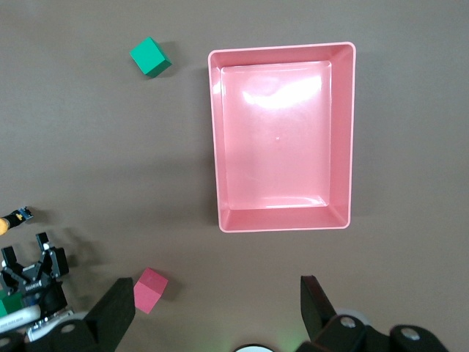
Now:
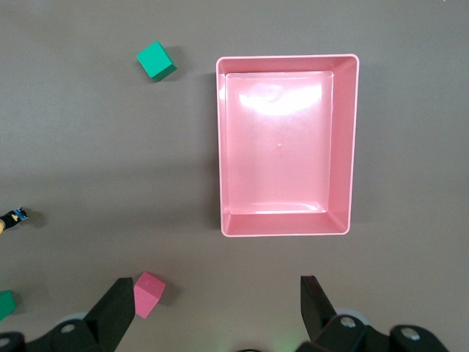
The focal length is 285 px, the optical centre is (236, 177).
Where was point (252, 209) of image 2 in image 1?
[251, 204]
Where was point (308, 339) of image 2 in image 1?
on the gripper
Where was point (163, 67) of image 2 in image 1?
[156, 63]
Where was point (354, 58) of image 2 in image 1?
[350, 46]
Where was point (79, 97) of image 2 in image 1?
[76, 96]
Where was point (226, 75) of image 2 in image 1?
[220, 68]
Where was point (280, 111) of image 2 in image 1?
[277, 103]
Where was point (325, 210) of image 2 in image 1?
[326, 203]
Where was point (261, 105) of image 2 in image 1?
[257, 98]
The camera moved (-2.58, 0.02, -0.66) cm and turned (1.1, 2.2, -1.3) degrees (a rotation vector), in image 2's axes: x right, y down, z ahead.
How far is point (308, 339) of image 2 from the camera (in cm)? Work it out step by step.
Match in image 1: it moves with the camera, so can't triangulate
Estimated depth ≈ 69.1 cm
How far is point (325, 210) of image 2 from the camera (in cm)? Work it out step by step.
Match in image 1: (326, 203)
Lens distortion: small
With the camera's turn undone = (326, 203) rotated by (-1.1, -2.2, 1.3) degrees = (314, 210)
Disparity in x = 314 − 325 = -11 px
Pixels from centre = 314 − 236 = 78 px
Depth = (focal length × move right − pixels from centre × move ahead) ÷ disparity = (285 × (-2.58) − 78 × (-0.66)) ÷ (-11) = (-735.3 − (-51.48)) ÷ (-11) = -683.82 ÷ (-11) = 62.2 cm
